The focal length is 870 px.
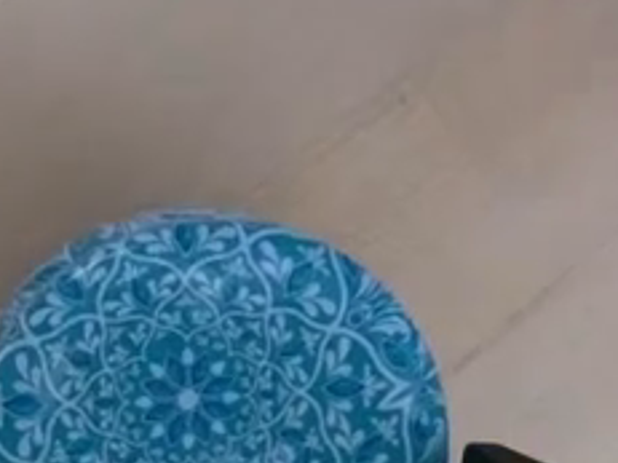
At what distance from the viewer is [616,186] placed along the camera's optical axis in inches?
6.45

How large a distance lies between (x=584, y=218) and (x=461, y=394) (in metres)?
0.04

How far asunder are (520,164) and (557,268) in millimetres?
20

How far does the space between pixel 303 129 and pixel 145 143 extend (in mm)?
26

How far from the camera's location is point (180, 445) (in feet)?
0.34

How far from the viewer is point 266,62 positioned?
141 mm

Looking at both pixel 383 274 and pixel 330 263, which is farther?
pixel 383 274

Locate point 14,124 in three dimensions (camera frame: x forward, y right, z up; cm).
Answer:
(12.8, -4.5, 1.7)

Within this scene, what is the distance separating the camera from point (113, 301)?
10.5 centimetres

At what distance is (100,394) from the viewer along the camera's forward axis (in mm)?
103

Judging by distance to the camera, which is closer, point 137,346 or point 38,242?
point 137,346

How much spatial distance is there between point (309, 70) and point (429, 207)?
0.03 m

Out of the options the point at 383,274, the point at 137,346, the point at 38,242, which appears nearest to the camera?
the point at 137,346

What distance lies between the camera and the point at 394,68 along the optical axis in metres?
0.15

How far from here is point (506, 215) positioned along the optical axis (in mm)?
157

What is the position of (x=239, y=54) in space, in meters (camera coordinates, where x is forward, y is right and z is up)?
(0.139, -0.011, 0.027)

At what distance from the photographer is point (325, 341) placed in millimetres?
110

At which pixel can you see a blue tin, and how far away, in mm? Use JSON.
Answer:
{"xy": [207, 450], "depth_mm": 105}
